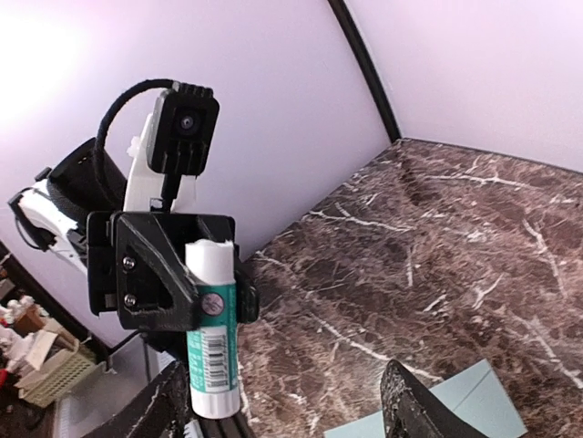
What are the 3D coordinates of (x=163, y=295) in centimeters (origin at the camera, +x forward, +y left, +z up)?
(15.9, 6.5, -4.1)

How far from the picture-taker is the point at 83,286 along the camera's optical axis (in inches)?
24.41

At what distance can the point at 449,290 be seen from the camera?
403 mm

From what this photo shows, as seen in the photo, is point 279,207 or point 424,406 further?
point 279,207

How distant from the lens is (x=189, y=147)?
0.571 ft

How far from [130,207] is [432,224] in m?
0.499

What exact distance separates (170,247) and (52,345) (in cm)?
74.4

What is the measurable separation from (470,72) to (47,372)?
122.2 cm

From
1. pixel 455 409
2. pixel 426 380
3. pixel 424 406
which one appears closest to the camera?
pixel 424 406

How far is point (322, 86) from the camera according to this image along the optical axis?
74.3 centimetres

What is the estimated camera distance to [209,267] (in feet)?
0.407

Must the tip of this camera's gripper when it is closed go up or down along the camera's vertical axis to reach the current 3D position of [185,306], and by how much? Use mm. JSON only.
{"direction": "up", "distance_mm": 18}

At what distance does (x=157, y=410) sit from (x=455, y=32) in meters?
0.719

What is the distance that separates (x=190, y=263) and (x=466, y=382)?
0.349 m

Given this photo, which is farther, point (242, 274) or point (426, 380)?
point (426, 380)

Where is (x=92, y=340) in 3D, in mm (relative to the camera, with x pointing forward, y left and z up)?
(646, 479, -304)

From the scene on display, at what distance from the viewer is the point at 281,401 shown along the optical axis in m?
0.396

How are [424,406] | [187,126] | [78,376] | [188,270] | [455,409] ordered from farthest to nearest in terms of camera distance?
[78,376]
[455,409]
[187,126]
[188,270]
[424,406]

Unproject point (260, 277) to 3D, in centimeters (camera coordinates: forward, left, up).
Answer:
(64.9, 4.6, -12.2)

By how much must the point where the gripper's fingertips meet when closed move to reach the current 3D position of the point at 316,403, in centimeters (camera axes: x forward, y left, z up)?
(27.6, -4.5, -19.5)

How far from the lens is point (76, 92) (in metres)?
0.503

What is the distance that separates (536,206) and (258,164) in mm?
592

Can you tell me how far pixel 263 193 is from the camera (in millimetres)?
747

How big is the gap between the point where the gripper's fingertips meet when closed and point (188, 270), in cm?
6.1

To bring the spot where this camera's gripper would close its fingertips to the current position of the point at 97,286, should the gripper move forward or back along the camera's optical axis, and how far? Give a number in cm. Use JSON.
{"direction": "forward", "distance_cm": 6.6}

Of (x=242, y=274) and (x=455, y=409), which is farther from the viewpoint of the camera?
(x=455, y=409)

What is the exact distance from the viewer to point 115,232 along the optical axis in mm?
156
